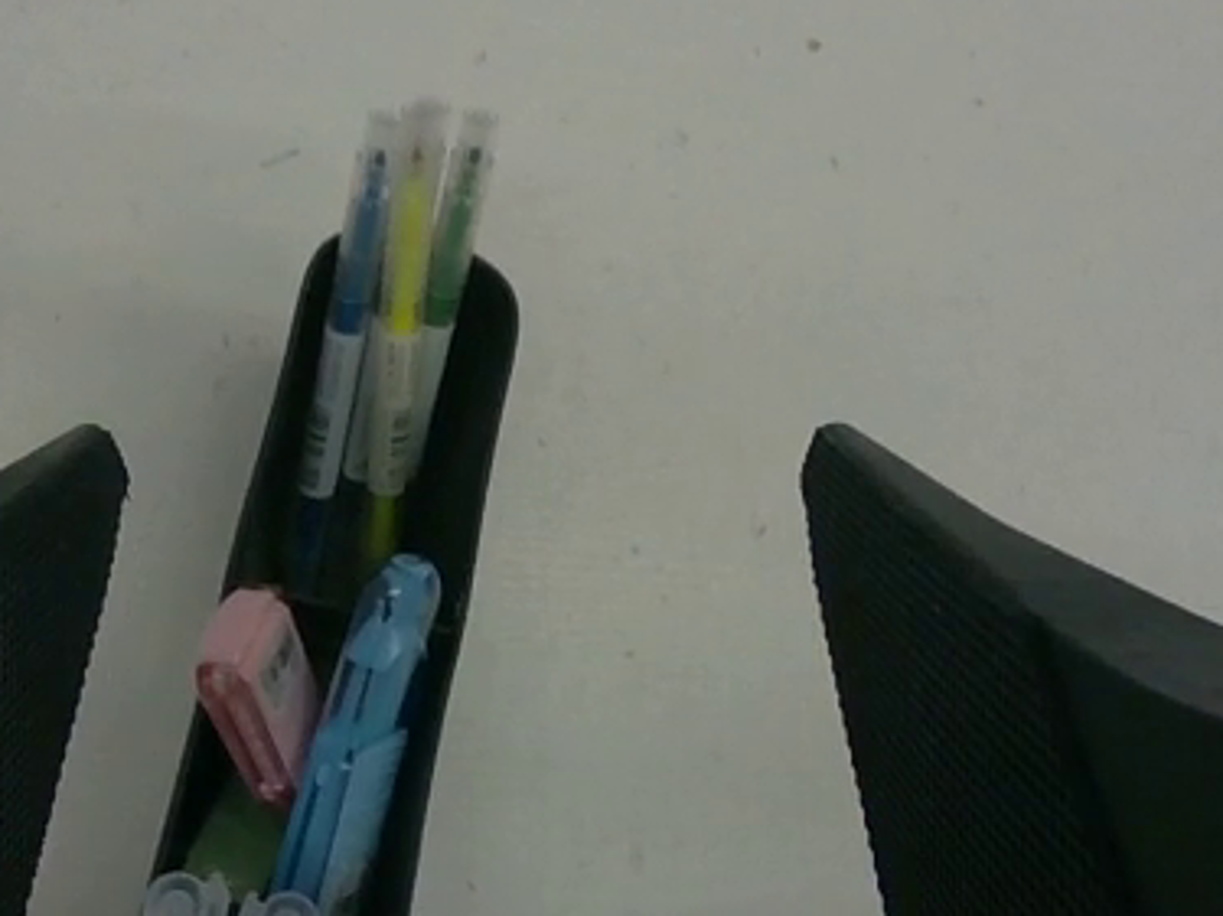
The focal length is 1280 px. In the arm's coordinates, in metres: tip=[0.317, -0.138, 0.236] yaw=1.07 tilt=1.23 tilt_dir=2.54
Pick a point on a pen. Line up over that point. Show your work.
Pen: pixel (357, 262)
Where the gripper would land: (308, 644)
Offset right in the picture: about 0.005 m
Offset up in the picture: about 0.084 m
Picture right, in the arm's axes = (cos(yaw), sin(yaw)) = (cos(1.07), sin(1.07)) = (0.480, 0.877)
Picture up, in the arm's axes = (-sin(yaw), cos(yaw)) = (-0.877, 0.480)
Move = offset right * picture right + offset up * picture up = 0.005 * (0.480, 0.877) + 0.084 * (-0.877, 0.480) = (-0.071, 0.045) m
Target = tip + move = (0.317, -0.138) + (-0.071, 0.045) = (0.246, -0.093) m
Length of the move = sqrt((-0.071)^2 + 0.045^2) = 0.084 m
Lined up to begin with (within 0.02 m)? 0.084 >= 0.02, so no
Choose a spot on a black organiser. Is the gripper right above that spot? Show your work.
Black organiser: pixel (445, 506)
Where the gripper would land: (308, 644)
Offset right in the picture: about 0.035 m
Offset up in the picture: about 0.038 m
Picture right, in the arm's axes = (cos(yaw), sin(yaw)) = (cos(1.07), sin(1.07)) = (0.480, 0.877)
Picture up, in the arm's axes = (-sin(yaw), cos(yaw)) = (-0.877, 0.480)
Move = offset right * picture right + offset up * picture up = 0.035 * (0.480, 0.877) + 0.038 * (-0.877, 0.480) = (-0.017, 0.049) m
Target = tip + move = (0.317, -0.138) + (-0.017, 0.049) = (0.300, -0.089) m
Length of the move = sqrt((-0.017)^2 + 0.049^2) = 0.052 m
Lined up (within 0.02 m)? 0.052 >= 0.02, so no
